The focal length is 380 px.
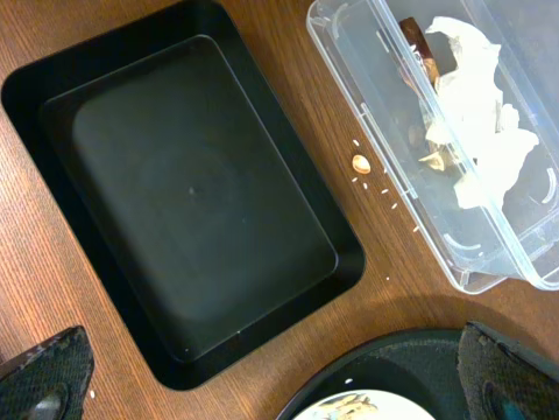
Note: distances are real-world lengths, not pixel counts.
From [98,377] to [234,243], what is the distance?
15.2 cm

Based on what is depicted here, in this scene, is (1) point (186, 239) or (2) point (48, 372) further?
(1) point (186, 239)

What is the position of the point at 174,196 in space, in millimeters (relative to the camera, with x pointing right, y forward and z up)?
(-91, 327, 12)

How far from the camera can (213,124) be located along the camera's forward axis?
34.1cm

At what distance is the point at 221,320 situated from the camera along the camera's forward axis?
12.70 inches

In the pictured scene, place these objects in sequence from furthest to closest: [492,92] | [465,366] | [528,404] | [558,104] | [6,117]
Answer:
[558,104]
[492,92]
[6,117]
[465,366]
[528,404]

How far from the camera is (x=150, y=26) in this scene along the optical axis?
1.032 feet

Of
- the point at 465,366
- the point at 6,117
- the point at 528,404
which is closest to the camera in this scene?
the point at 528,404

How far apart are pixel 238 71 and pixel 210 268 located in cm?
17.9

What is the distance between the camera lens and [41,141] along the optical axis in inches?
12.10

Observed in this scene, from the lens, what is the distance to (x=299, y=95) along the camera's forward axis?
1.189 feet

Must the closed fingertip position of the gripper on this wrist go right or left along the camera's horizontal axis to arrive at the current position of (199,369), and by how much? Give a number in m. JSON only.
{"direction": "left", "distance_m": 0.063}

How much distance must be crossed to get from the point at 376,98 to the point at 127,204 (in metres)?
0.253

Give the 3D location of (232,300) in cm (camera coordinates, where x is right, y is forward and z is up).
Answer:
(-4.1, 32.6, -7.8)

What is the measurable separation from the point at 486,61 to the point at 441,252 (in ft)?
0.625

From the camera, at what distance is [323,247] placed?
0.347 m

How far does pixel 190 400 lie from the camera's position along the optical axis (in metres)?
0.311

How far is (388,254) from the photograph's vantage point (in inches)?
14.20

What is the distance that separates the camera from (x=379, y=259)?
0.358 meters

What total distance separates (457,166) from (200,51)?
0.847 ft

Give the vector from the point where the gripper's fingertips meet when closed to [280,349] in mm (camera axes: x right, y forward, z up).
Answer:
(2, 235, -88)

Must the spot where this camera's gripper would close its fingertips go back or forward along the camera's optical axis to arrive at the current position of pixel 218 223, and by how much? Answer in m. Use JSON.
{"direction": "forward", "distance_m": 0.236}

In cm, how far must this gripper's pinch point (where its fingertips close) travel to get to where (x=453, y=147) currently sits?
24.1

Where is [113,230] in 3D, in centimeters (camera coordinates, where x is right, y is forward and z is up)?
(-13.9, 31.4, -1.7)

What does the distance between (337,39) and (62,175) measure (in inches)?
11.05

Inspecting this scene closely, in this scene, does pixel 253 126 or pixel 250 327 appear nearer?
pixel 250 327

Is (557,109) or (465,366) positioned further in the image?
(557,109)
